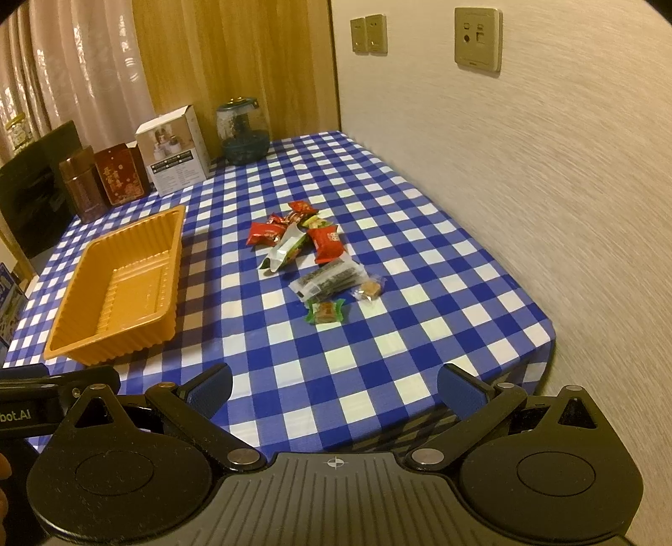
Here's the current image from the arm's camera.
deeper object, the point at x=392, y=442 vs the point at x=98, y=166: the point at x=98, y=166
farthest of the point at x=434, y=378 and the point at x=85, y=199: the point at x=85, y=199
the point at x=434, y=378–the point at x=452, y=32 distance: 44.0 cm
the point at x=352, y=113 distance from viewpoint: 74.2 cm
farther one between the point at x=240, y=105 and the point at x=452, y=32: the point at x=240, y=105
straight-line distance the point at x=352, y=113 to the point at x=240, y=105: 29.6 cm
